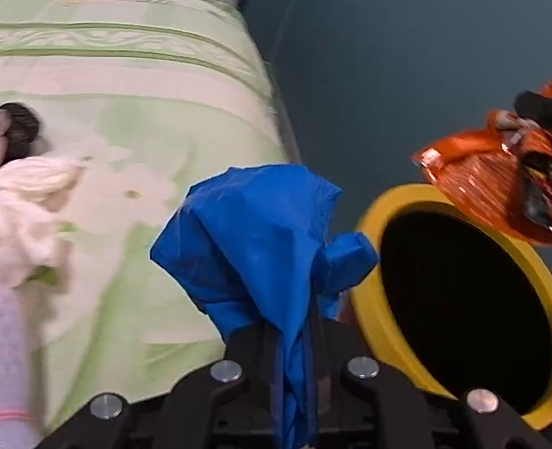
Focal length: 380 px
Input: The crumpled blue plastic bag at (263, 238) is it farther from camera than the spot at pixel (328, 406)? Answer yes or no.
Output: Yes
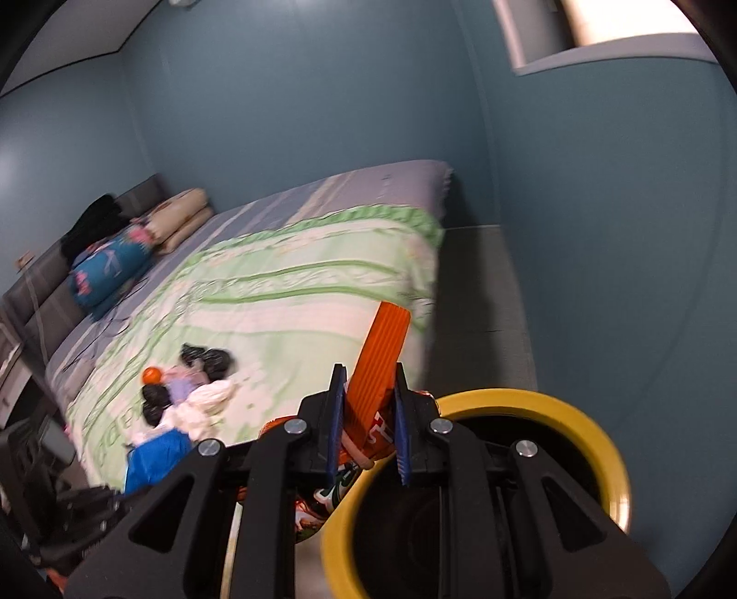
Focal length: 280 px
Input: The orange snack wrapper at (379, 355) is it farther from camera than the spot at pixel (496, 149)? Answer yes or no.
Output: No
